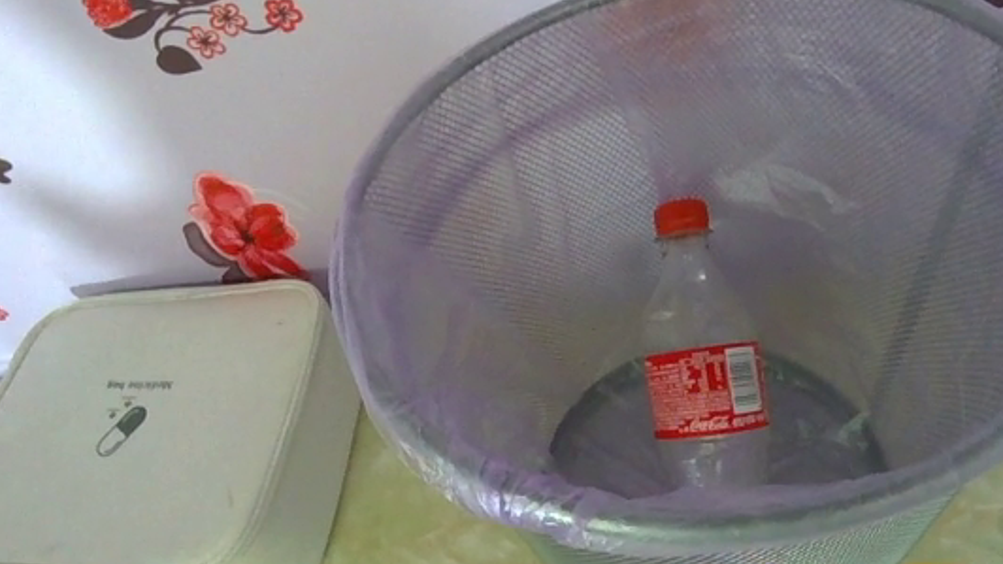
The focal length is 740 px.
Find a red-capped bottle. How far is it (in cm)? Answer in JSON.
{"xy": [706, 381], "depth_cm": 37.7}
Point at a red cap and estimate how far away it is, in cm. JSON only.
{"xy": [685, 215], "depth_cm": 40.4}
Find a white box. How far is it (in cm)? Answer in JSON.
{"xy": [161, 438], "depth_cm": 48.1}
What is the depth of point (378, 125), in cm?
47.8
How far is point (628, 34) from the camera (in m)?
0.338
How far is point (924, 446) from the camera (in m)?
0.372
